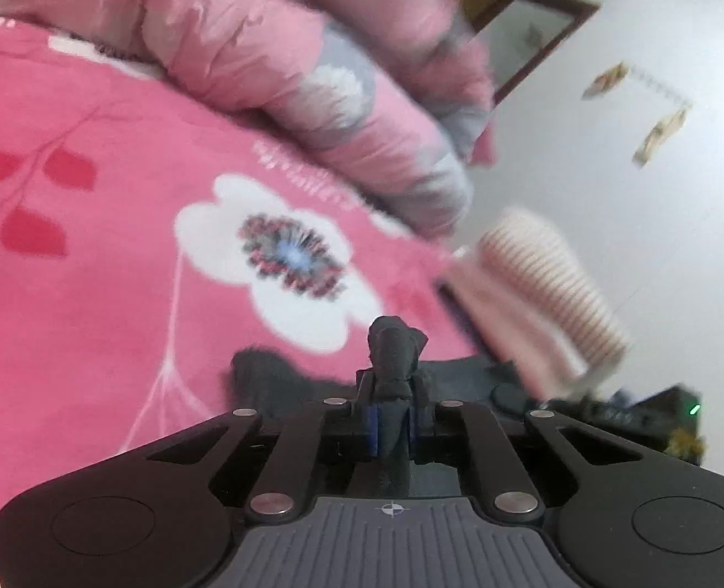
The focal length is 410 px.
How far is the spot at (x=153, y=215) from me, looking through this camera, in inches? Roughly 10.7 inches.
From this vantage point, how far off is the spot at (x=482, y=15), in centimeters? The depth is 215.5 centimeters.
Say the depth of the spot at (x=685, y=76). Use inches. 46.9 inches, roughly.
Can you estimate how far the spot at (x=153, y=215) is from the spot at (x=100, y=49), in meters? Estimated: 0.323 meters.
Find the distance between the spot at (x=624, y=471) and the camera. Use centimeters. 5.9 centimeters or so.
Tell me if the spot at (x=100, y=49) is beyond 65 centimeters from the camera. No
